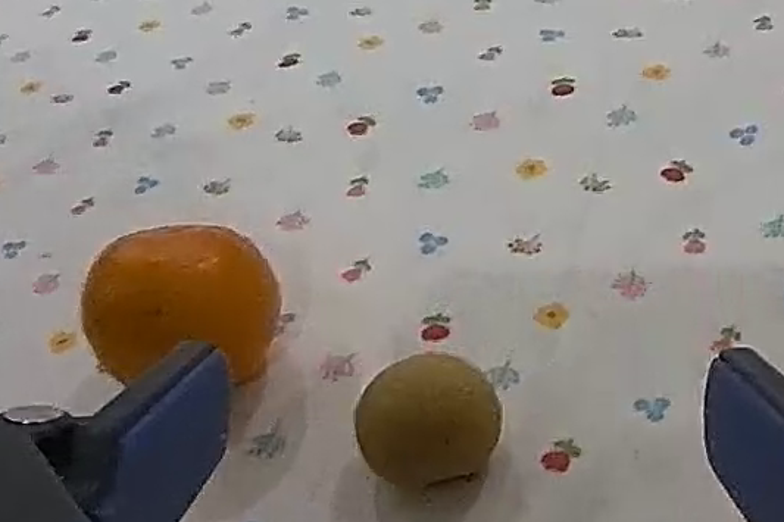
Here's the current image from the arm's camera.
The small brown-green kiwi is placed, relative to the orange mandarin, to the right in this shot.
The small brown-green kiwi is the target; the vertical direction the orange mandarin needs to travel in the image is down.
